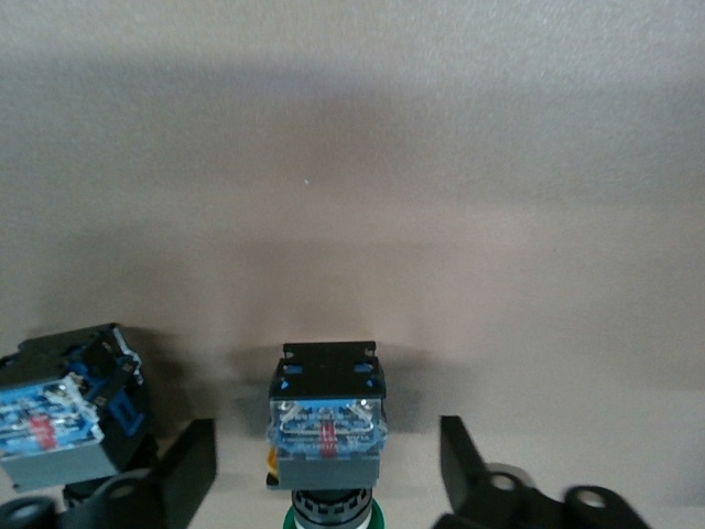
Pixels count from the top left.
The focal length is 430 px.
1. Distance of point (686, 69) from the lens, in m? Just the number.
0.113
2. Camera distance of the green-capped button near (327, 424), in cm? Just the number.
12.9
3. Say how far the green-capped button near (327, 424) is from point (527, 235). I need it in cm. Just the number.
8.5
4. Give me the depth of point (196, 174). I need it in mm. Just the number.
121
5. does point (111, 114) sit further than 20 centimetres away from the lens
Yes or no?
No.
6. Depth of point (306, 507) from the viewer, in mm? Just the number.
146
